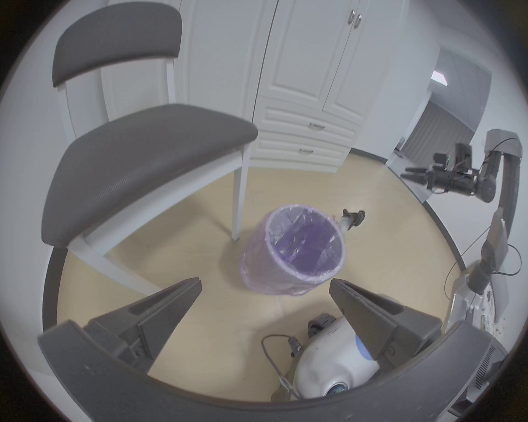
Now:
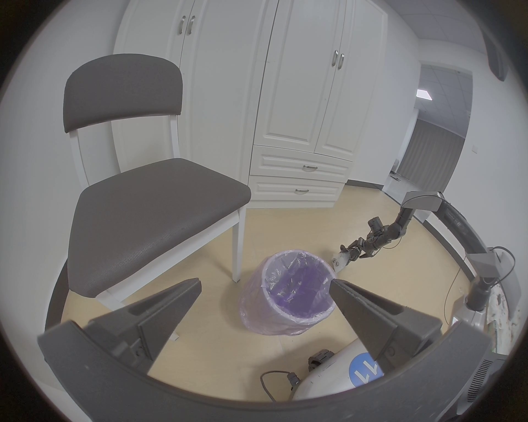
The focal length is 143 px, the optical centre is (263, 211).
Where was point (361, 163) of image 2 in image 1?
[368, 132]
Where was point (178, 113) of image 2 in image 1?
[176, 55]
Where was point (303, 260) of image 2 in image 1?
[308, 216]
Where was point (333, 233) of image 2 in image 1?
[336, 199]
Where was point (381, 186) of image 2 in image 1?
[385, 160]
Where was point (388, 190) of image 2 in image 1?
[392, 165]
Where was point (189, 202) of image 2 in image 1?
[185, 134]
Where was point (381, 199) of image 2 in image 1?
[384, 172]
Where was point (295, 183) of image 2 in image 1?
[300, 142]
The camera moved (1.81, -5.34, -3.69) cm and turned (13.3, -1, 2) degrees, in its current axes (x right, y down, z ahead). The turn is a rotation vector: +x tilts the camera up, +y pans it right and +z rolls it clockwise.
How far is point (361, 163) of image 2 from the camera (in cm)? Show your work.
Match in image 1: (368, 132)
Lens distortion: too large to triangulate
Depth by eye ~ 167.1 cm
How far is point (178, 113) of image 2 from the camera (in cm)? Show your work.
Match in image 1: (176, 55)
Lens distortion: too large to triangulate
Depth by eye ~ 39.4 cm
